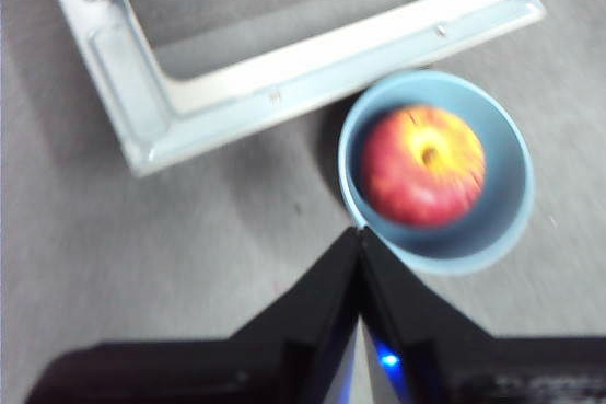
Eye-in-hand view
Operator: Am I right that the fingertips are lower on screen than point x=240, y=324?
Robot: no
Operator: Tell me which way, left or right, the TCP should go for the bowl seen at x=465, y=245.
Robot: right
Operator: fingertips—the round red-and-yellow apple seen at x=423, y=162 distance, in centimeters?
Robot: 15.5
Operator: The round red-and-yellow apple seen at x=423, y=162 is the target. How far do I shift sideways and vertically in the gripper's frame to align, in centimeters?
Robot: right by 3.5 and down by 3.5
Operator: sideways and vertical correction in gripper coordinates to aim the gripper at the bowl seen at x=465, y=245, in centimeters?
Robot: right by 6.1 and down by 8.7
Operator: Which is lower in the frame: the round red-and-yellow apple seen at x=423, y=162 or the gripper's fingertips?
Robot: the gripper's fingertips
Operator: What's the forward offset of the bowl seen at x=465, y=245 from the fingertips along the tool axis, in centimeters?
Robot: 14.5
